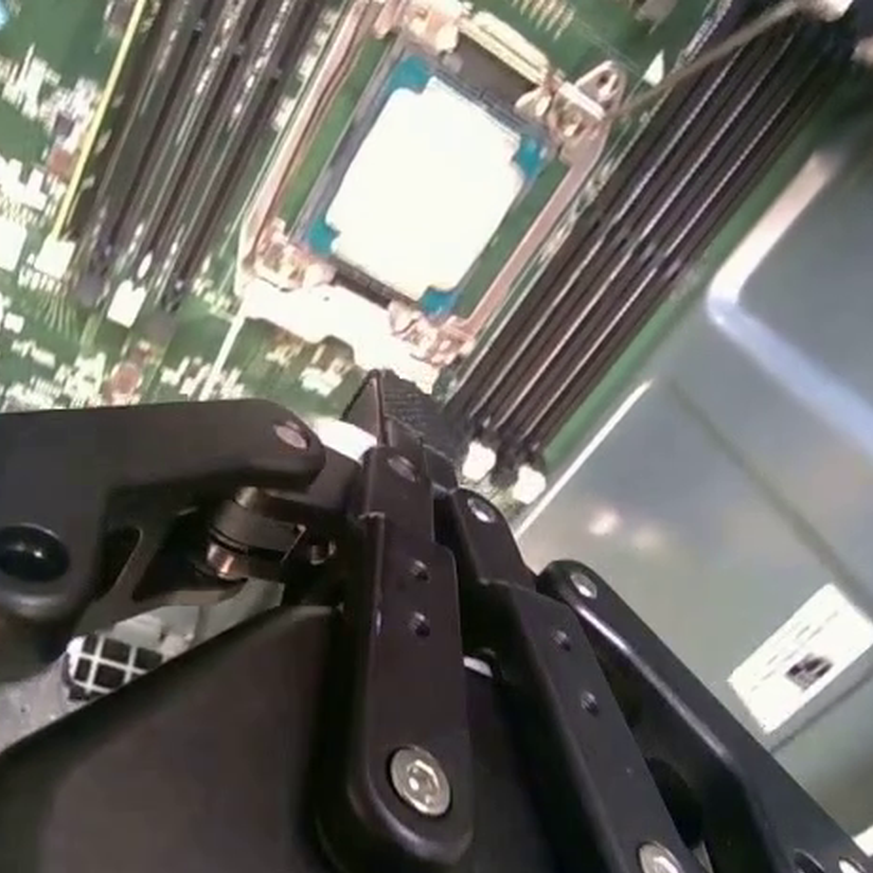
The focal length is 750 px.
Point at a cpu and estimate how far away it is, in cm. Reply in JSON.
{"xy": [427, 178], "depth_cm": 19.5}
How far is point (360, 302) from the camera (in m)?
0.214
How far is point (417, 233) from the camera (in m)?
0.202
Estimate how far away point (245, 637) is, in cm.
7.9
